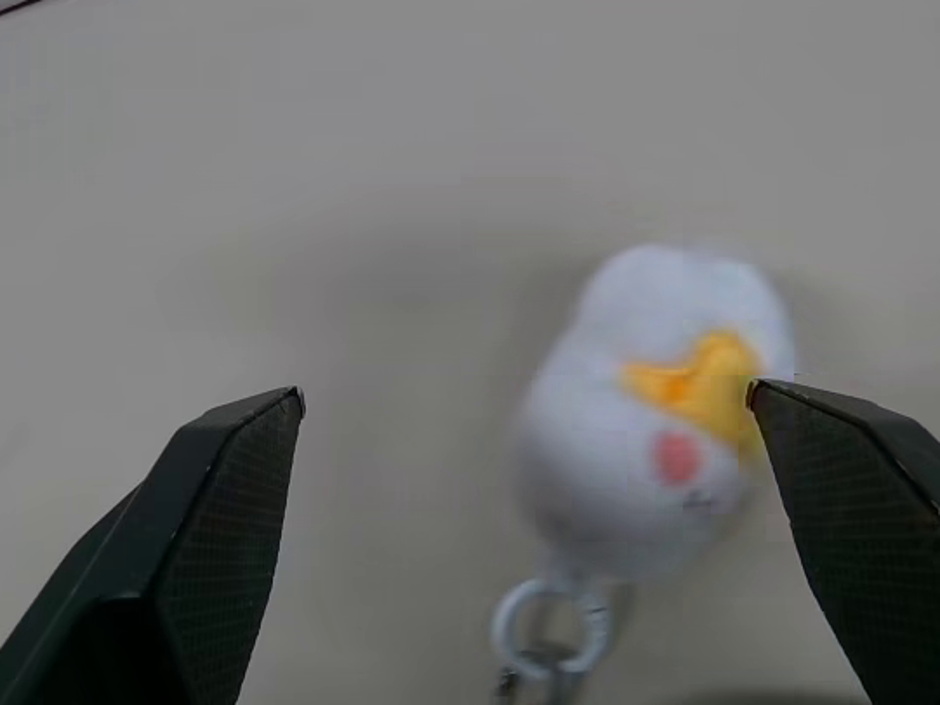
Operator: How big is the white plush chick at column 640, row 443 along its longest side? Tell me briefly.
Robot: Maybe 6.7 cm.
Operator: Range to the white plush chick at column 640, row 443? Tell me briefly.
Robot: 11.5 cm from the camera.
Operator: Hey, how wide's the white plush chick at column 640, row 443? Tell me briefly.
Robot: roughly 4.1 cm
